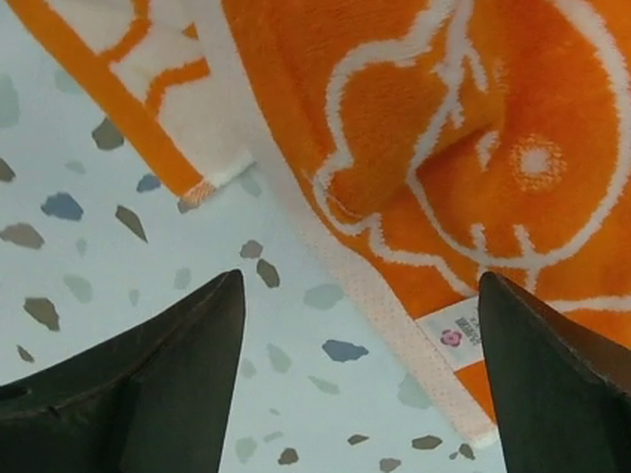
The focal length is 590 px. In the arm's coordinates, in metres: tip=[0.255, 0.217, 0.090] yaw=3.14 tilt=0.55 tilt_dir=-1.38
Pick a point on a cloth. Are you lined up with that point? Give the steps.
Cloth: at (424, 33)
Going straight down, the gripper lands at: (381, 209)
Gap right in the picture: about 0.014 m
Gap up in the picture: about 0.060 m
Picture right, in the arm's axes = (cos(yaw), sin(yaw)) = (cos(3.14), sin(3.14)) = (-1.000, 0.002)
Picture up, in the arm's axes = (-sin(yaw), cos(yaw)) = (-0.002, -1.000)
Move = gap right * picture right + gap up * picture up = 0.014 * (-1.000, 0.002) + 0.060 * (-0.002, -1.000) = (-0.014, -0.060) m
Goal = tip + move = (0.255, 0.217) + (-0.014, -0.060) = (0.241, 0.157) m
Distance to move = sqrt((-0.014)^2 + (-0.060)^2) = 0.062 m
Lined up (within 0.02 m)? 0.062 >= 0.02, so no
